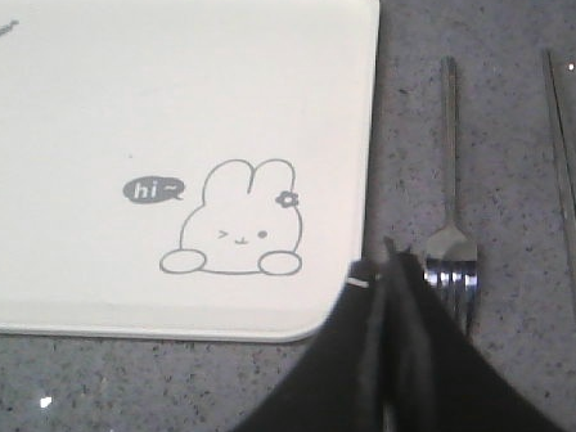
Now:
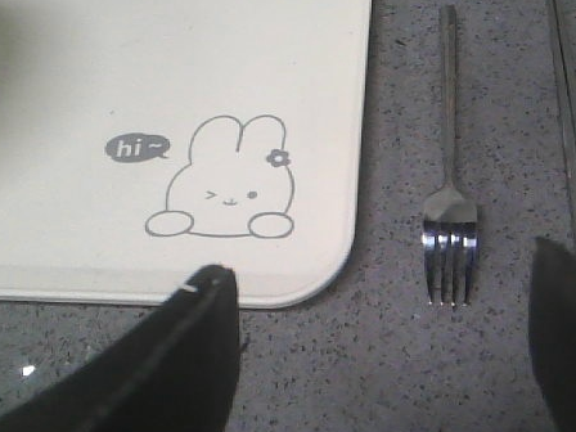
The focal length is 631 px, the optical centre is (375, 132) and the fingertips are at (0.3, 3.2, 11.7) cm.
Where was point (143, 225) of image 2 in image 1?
[158, 263]
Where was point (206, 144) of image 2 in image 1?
[218, 186]
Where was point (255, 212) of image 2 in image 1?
[265, 251]
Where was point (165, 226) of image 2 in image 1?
[178, 264]
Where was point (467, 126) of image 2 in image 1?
[468, 169]
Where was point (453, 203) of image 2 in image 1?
[454, 243]
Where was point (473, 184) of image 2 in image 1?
[474, 224]
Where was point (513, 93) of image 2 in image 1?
[511, 138]
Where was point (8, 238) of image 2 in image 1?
[28, 275]
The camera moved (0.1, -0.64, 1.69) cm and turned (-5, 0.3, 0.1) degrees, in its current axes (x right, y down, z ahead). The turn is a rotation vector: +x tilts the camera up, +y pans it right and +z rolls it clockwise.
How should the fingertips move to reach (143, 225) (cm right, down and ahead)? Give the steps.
Same point in image 1: (158, 263)
Lens distortion: small
Without the rotation = (158, 263) rotated by (5, -0.3, -0.1) degrees = (158, 207)
Parallax in y = 207 - 225 = -18 px
Pixels from centre = 207 - 132 = 75 px
Depth = (focal length · move down - pixels from centre · move ahead) / parallax = (631 · (-0.64) - 75 · 1.69) / (-18) = (-403.84 - 126.75) / (-18) = -530.59 / (-18) = 29.5 cm
Right of the camera = (x - centre x) · depth / focal length = (143 - 375) · 29.5 / 631 = -10.8 cm
Down from the camera = (y - centre y) · depth / focal length = (225 - 132) · 29.5 / 631 = 4.3 cm
Offset = (right, down, depth) - fingertips = (-10.8, 4.3, 29.5) - (0.3, 3.2, 11.7) = (-11.1, 1.1, 17.8) cm
Is that point where the fingertips would close? no
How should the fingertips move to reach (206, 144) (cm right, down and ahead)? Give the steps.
Same point in image 1: (218, 186)
Lens distortion: small
Without the rotation = (218, 186) rotated by (5, -0.3, -0.1) degrees = (215, 131)
Parallax in y = 131 - 144 = -13 px
Pixels from centre = 131 - 132 = -1 px
Depth = (focal length · move down - pixels from centre · move ahead) / parallax = (631 · (-0.64) - (-1) · 1.69) / (-13) = (-403.84 - (-1.69)) / (-13) = -402.15 / (-13) = 30.9 cm
Right of the camera = (x - centre x) · depth / focal length = (206 - 375) · 30.9 / 631 = -8.3 cm
Down from the camera = (y - centre y) · depth / focal length = (144 - 132) · 30.9 / 631 = 0.6 cm
Offset = (right, down, depth) - fingertips = (-8.3, 0.6, 30.9) - (0.3, 3.2, 11.7) = (-8.6, -2.6, 19.2) cm
Is that point where the fingertips would close? no
